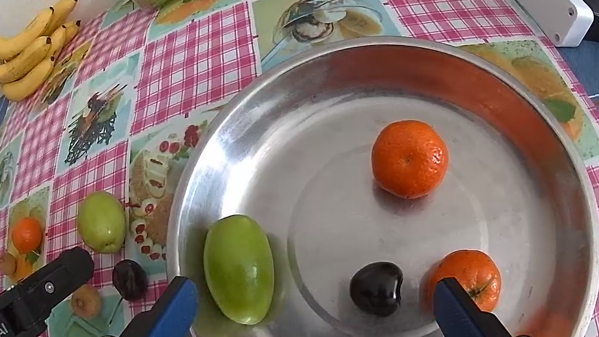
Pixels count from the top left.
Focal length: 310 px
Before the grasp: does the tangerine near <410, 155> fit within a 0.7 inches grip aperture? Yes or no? No.
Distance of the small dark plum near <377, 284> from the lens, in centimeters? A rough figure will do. 14 centimeters.
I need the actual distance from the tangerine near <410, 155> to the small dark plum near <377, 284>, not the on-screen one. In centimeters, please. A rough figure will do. 6 centimeters.
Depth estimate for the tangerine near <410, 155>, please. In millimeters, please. 138 millimeters.
